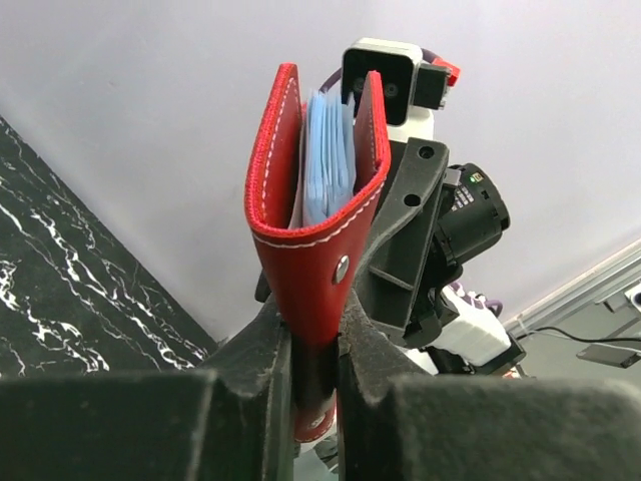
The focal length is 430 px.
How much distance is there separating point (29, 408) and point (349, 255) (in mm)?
65

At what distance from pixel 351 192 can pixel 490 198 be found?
0.741ft

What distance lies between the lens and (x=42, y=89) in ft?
2.205

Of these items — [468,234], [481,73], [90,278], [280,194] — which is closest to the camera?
[280,194]

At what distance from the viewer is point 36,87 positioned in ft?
2.204

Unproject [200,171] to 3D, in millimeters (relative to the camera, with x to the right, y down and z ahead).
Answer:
(-194, -111, 704)

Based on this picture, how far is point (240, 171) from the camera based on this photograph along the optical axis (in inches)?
27.70

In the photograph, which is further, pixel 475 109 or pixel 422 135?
pixel 475 109

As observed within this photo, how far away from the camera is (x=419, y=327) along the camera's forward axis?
0.339m

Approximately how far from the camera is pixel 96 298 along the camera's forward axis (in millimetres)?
580

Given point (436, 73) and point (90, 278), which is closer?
point (436, 73)

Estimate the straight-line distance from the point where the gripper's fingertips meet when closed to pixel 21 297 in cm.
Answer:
47.4

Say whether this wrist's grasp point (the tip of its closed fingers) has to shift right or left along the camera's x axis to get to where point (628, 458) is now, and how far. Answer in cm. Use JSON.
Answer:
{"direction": "right", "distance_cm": 2.3}

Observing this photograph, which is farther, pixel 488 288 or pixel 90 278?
pixel 488 288

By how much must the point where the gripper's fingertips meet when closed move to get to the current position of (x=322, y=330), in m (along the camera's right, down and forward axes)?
(0.002, 0.001, -0.050)

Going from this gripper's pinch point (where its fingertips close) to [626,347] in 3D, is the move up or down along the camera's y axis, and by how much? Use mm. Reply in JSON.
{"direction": "down", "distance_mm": 130}

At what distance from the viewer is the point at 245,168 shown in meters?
0.703

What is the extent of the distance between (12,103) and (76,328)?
1.307 ft

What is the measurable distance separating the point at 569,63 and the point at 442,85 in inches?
21.15

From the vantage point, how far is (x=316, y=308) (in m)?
0.094

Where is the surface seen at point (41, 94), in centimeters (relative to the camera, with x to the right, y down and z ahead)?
(-43.6, -22.8, 67.4)

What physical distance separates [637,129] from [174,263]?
792mm

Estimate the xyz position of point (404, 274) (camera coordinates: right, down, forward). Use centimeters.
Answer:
(4.1, 1.7, 21.4)

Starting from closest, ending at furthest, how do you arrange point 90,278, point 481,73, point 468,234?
point 468,234, point 90,278, point 481,73

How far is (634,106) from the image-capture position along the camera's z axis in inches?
26.29

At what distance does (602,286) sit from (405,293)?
699 mm

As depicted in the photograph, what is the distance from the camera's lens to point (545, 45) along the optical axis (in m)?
0.636
